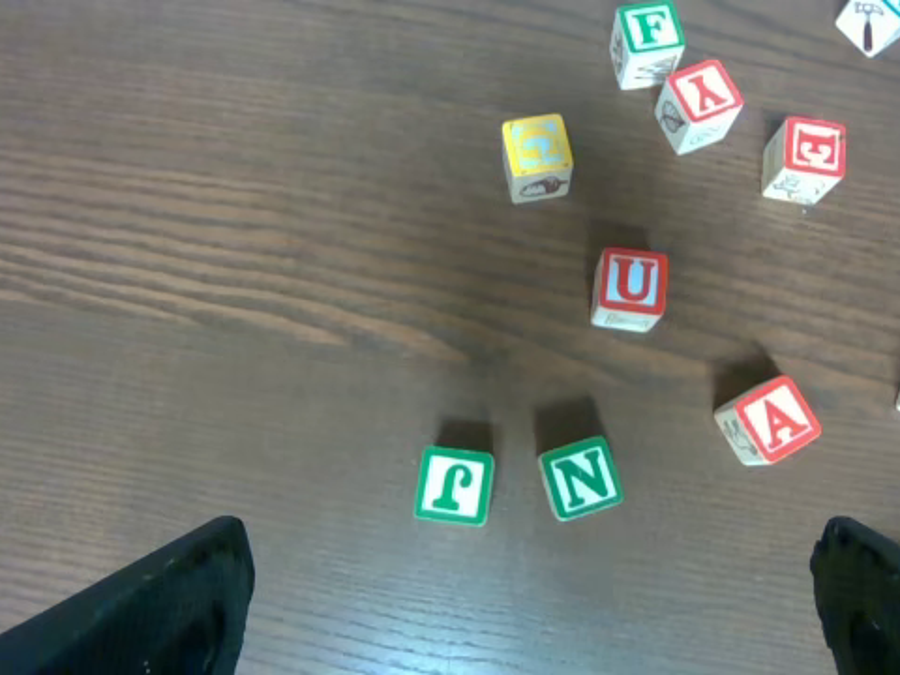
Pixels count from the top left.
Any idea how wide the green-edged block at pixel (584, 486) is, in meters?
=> 0.031 m
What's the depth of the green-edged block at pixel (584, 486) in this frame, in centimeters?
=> 25.6 cm
